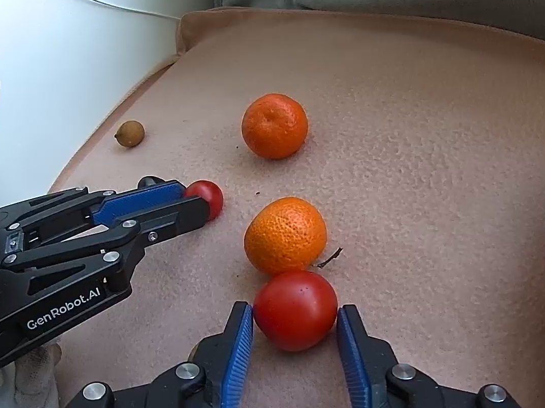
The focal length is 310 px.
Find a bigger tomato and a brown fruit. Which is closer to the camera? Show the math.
Bigger tomato: at (295, 306), depth: about 11.2 cm
Brown fruit: at (129, 134), depth: about 26.2 cm
Depths: 11.2 < 26.2
Closer to the camera: bigger tomato
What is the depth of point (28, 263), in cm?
9.4
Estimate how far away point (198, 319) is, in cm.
15.2
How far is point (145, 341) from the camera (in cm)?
15.5
